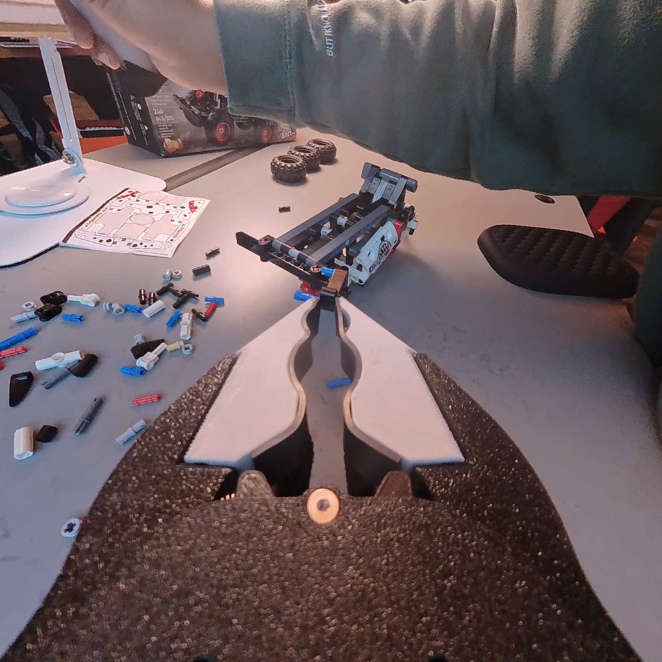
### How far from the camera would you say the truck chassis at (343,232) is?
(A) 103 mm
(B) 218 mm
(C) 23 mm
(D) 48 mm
B

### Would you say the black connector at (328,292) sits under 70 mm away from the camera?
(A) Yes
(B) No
B

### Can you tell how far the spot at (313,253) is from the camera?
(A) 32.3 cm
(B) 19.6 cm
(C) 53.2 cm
B

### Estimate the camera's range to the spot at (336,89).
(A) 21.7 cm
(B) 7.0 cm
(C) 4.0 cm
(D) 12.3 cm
A

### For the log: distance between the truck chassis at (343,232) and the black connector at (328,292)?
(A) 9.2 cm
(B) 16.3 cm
A

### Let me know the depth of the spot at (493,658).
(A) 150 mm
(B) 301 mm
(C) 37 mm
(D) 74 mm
C

